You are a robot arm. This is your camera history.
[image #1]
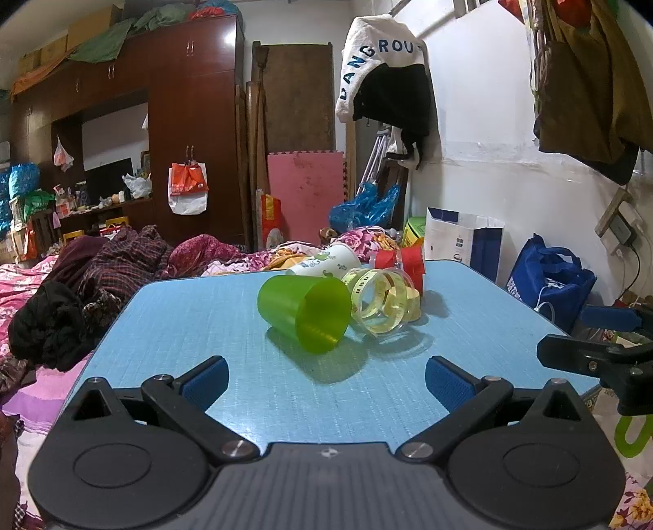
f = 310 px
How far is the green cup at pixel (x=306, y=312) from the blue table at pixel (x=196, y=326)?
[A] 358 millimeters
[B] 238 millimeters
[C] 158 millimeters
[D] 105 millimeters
C
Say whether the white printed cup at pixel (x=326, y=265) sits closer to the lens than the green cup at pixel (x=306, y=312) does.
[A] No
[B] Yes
A
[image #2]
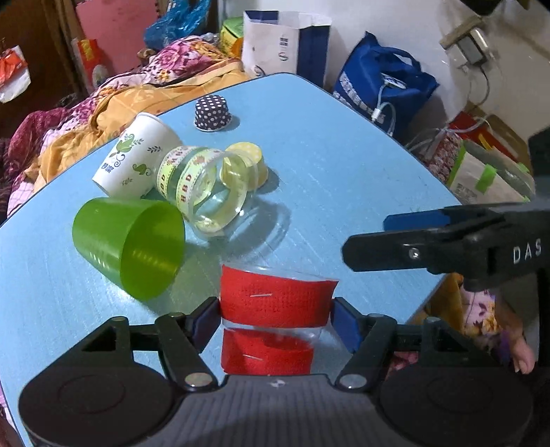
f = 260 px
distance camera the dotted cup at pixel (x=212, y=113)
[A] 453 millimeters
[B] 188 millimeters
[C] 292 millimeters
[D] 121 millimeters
C
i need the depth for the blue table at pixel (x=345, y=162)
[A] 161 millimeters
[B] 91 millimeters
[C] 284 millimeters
C
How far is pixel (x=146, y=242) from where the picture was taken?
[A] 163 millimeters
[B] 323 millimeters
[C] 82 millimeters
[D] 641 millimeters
A
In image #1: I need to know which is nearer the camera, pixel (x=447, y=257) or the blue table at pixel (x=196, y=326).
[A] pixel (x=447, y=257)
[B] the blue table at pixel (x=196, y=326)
B
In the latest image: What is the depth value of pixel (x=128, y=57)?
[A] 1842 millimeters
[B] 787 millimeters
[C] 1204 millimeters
A
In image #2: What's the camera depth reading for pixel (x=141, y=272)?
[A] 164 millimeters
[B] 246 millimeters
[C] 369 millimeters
A
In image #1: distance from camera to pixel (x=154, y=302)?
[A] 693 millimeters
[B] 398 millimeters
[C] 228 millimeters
B
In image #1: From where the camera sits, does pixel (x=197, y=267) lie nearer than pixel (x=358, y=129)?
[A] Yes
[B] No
A
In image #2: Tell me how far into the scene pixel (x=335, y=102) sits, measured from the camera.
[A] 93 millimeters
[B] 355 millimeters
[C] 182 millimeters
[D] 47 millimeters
B
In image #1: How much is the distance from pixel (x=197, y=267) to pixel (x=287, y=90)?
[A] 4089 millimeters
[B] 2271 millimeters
B
